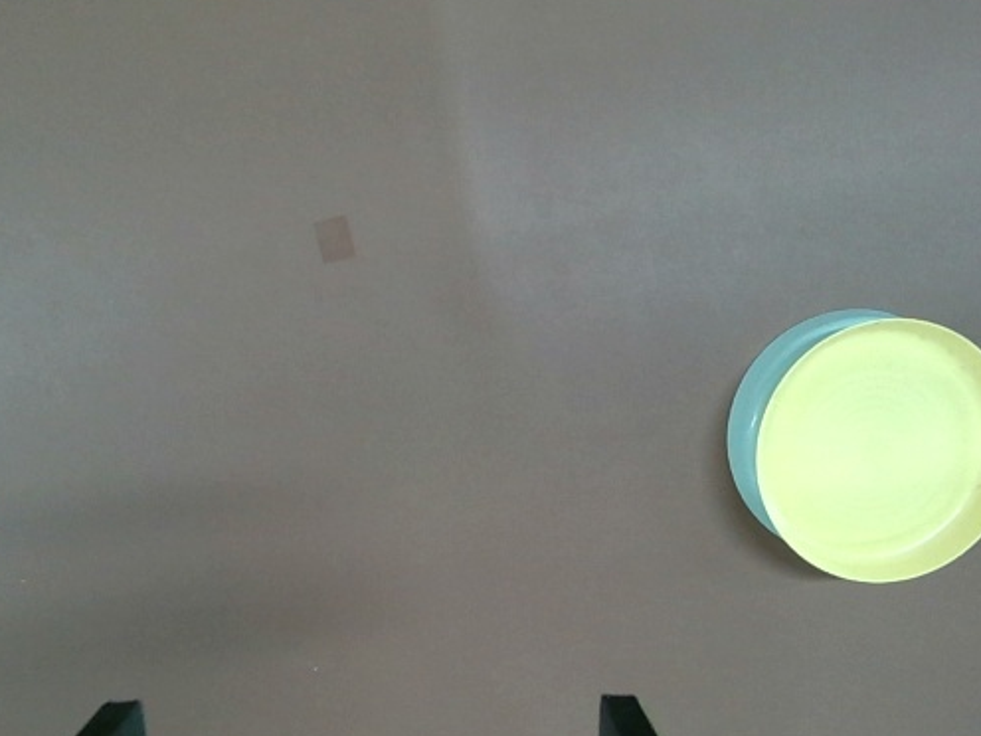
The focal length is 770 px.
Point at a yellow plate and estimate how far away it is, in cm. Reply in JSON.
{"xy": [889, 432], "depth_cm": 53.5}
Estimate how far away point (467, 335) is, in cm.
55.5
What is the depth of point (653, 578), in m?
0.576
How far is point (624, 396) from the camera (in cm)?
56.0
